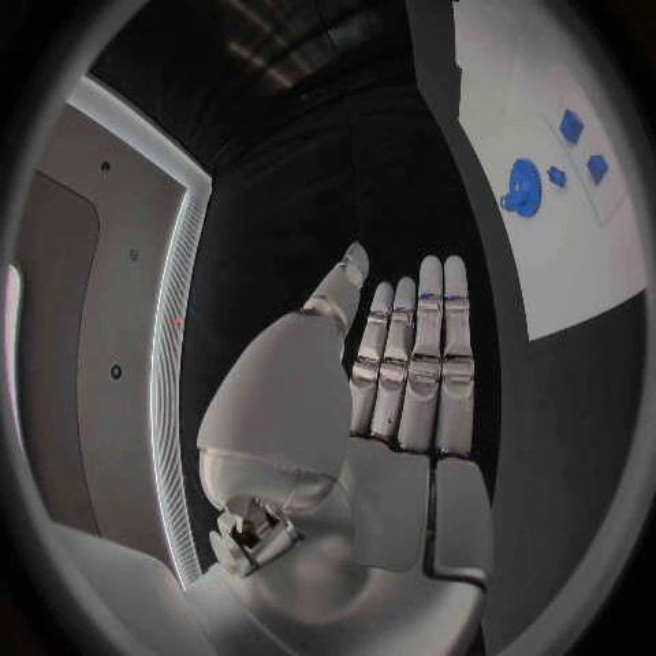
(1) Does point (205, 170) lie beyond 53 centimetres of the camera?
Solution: Yep.
